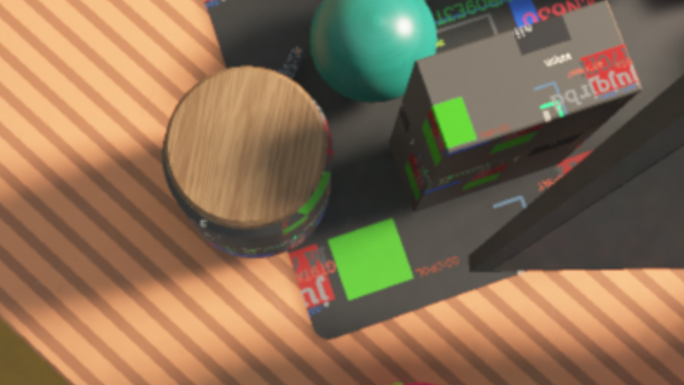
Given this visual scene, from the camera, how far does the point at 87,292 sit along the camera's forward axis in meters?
0.64

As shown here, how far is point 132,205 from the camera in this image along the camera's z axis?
64.4 centimetres

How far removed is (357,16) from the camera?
0.59 metres

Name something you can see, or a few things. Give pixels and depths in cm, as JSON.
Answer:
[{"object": "box", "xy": [509, 104], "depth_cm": 48.4}]

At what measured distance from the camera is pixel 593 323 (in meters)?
0.64

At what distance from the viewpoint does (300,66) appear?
0.66 metres

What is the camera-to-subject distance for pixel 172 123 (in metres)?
0.54
